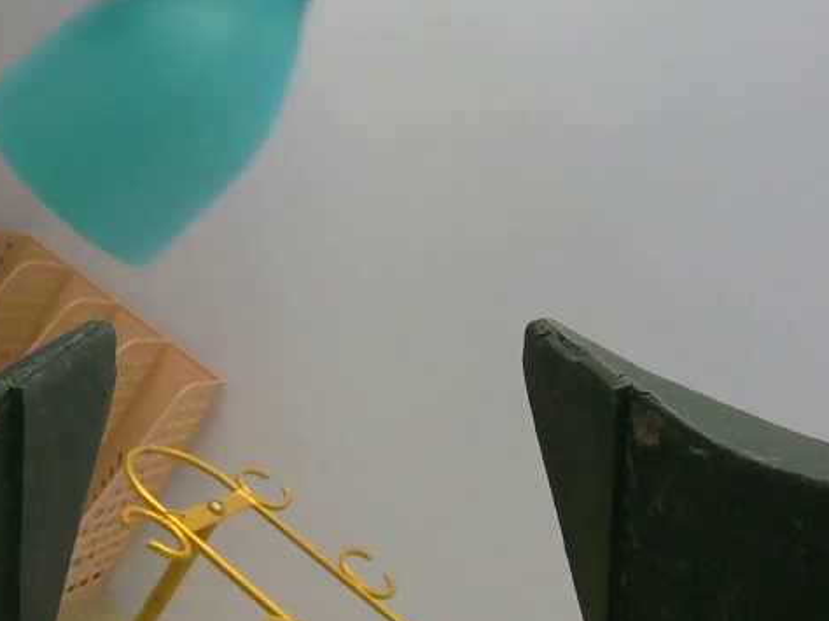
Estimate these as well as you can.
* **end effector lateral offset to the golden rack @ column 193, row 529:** left 58 mm
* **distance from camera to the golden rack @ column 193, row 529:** 311 mm
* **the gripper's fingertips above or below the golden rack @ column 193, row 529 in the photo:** above
